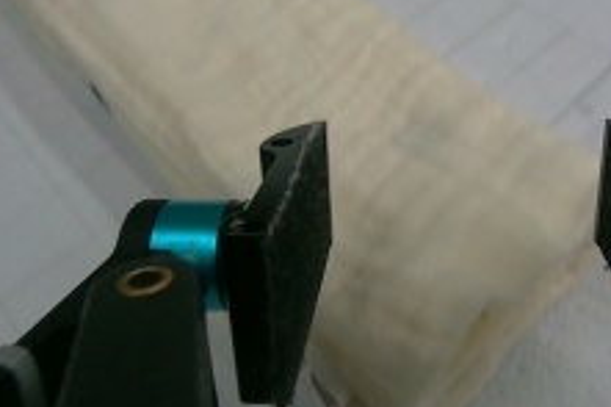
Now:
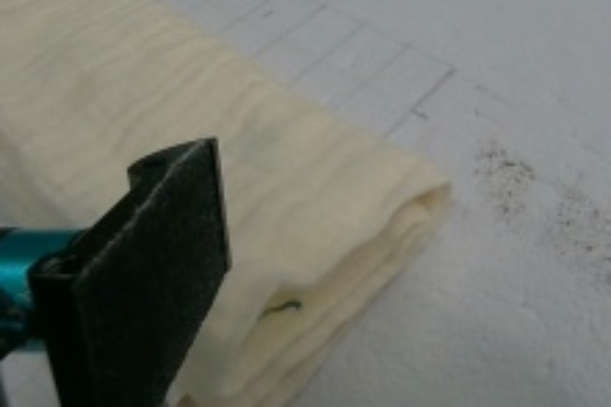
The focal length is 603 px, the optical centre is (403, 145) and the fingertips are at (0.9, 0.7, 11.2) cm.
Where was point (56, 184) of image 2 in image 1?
[225, 158]
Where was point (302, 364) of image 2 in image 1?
[480, 375]
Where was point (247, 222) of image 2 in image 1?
[434, 229]
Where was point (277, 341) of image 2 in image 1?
[466, 356]
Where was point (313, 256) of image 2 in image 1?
[513, 271]
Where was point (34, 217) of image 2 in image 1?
[193, 187]
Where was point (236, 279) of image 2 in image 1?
[436, 293]
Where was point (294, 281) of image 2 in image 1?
[500, 299]
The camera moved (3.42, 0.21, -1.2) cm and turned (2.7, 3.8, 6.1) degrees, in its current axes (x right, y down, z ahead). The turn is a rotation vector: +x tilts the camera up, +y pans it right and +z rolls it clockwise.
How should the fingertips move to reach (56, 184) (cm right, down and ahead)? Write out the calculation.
In image 1: (225, 158)
Lens distortion: small
Without the rotation = (225, 158) rotated by (-2.7, -3.8, -6.1) degrees = (184, 209)
Disparity in x = 184 - 56 = 128 px
Pixels from centre = 184 - 403 = -219 px
Depth = (focal length * move right - pixels from centre * move ahead) / disparity = (603 * 3.42 - (-219) * (-1.2)) / 128 = (2062.26 - 262.8) / 128 = 1799.46 / 128 = 14.1 cm
Right of the camera = (x - centre x) * depth / focal length = (56 - 403) * 14.1 / 603 = -8.1 cm
Down from the camera = (y - centre y) * depth / focal length = (184 - 145) * 14.1 / 603 = 0.9 cm
Offset = (right, down, depth) - fingertips = (-8.1, 0.9, 14.1) - (0.9, 0.7, 11.2) = (-9.0, 0.2, 2.9) cm
Between the fingers? no
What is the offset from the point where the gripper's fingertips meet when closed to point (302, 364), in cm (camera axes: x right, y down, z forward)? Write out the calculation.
In image 1: (480, 375)
Lens distortion: small
Without the rotation = (480, 375) rotated by (-2.7, -3.8, -6.1) degrees = (467, 399)
Disparity in x = 467 - 302 = 165 px
Pixels from centre = 467 - 403 = 64 px
Depth = (focal length * move right - pixels from centre * move ahead) / disparity = (603 * 3.42 - 64 * (-1.2)) / 165 = (2062.26 - (-76.8)) / 165 = 2139.06 / 165 = 13.0 cm
Right of the camera = (x - centre x) * depth / focal length = (302 - 403) * 13.0 / 603 = -2.2 cm
Down from the camera = (y - centre y) * depth / focal length = (364 - 145) * 13.0 / 603 = 4.7 cm
Offset = (right, down, depth) - fingertips = (-2.2, 4.7, 13.0) - (0.9, 0.7, 11.2) = (-3.1, 4.0, 1.8) cm
Between the fingers? no
